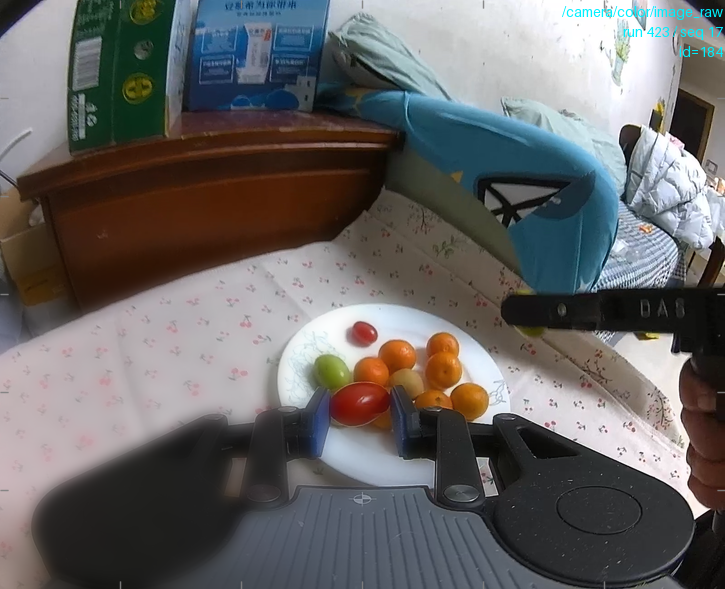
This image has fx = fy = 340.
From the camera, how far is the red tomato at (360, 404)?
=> 0.139 m
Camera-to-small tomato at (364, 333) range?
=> 0.319 m
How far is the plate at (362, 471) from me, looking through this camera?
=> 0.213 m
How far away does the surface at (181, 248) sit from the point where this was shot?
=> 0.368 m
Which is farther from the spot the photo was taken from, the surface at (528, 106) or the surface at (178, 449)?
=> the surface at (528, 106)
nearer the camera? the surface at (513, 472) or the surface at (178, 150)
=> the surface at (513, 472)
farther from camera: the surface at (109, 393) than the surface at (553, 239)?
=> no
